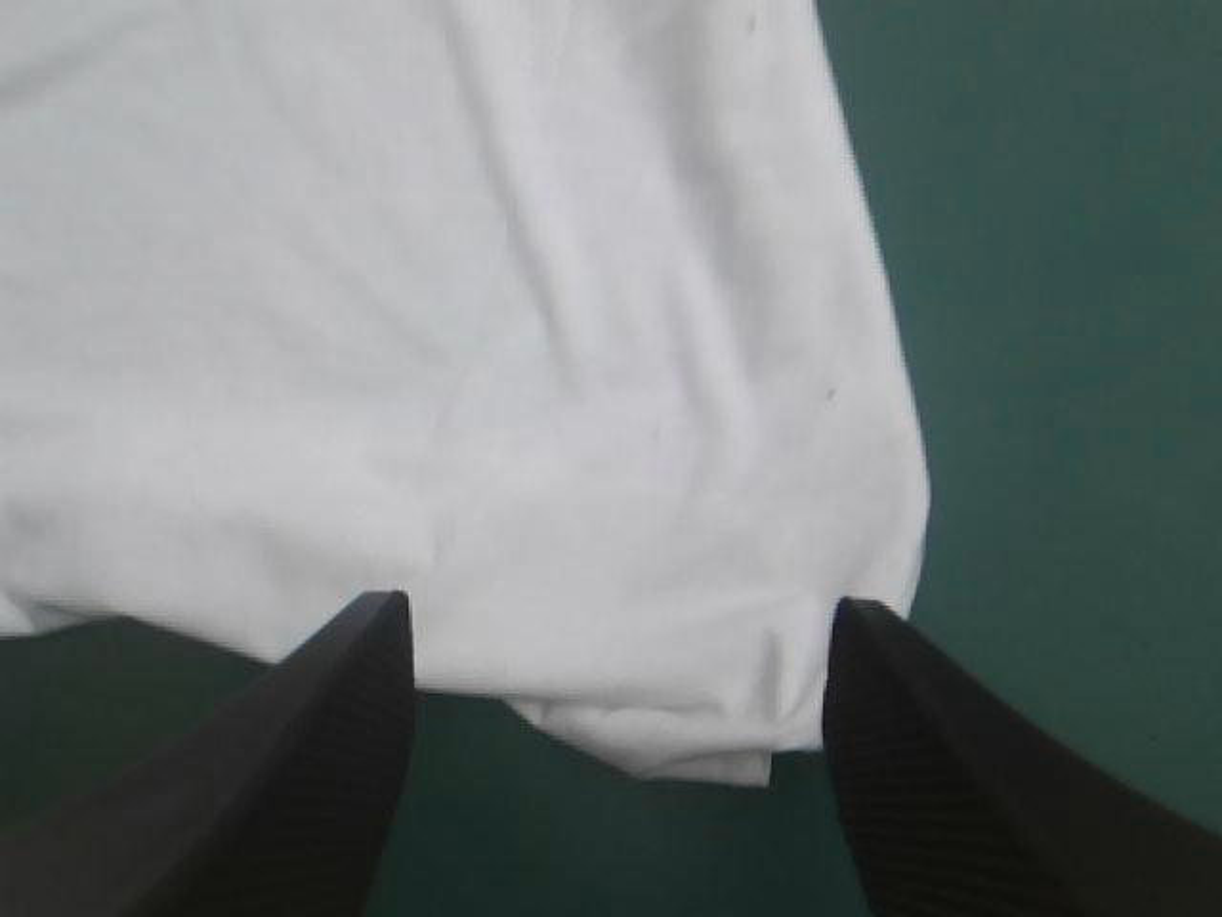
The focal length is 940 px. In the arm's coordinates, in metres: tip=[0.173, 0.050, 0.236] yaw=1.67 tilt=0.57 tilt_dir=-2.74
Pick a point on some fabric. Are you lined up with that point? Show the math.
Fabric: at (478, 306)
Spot straight below the gripper: (708, 620)
Gap right in the picture ≈ -0.074 m
Gap up in the picture ≈ 0.096 m
Picture right, in the arm's axes = (cos(yaw), sin(yaw)) = (cos(1.67), sin(1.67)) = (-0.099, 0.995)
Picture up, in the arm's axes = (-sin(yaw), cos(yaw)) = (-0.995, -0.099)
Move = gap right * picture right + gap up * picture up = -0.074 * (-0.099, 0.995) + 0.096 * (-0.995, -0.099) = (-0.088, -0.083) m
Goal = tip + move = (0.173, 0.050) + (-0.088, -0.083) = (0.085, -0.033) m
Length of the move = sqrt((-0.088)^2 + (-0.083)^2) = 0.121 m
Lined up (within 0.02 m)? 0.121 >= 0.02, so no
